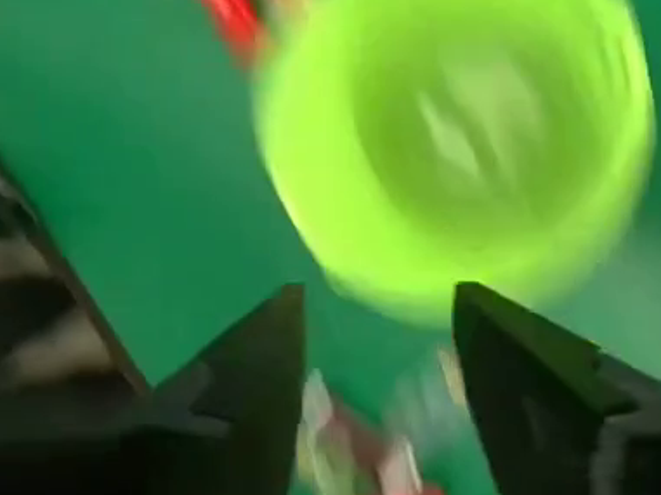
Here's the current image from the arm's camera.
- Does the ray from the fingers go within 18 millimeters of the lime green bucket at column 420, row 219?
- no
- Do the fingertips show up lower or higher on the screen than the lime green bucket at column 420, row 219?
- lower
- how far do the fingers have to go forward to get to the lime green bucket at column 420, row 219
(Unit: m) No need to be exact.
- 0.13 meters
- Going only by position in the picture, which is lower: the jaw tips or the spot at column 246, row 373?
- the spot at column 246, row 373
